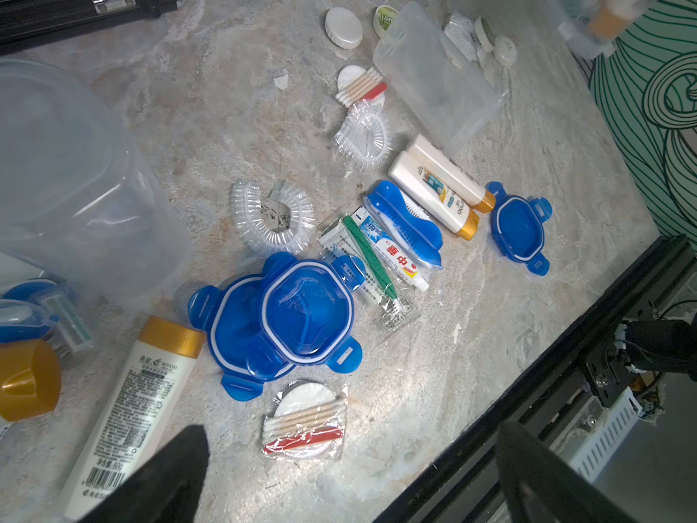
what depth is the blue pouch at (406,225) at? 12.7 inches
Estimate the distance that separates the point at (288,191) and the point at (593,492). 10.6 inches
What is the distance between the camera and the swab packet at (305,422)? 9.9 inches
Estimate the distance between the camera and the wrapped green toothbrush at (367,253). 11.6 inches
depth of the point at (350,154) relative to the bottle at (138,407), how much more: 4.5 inches
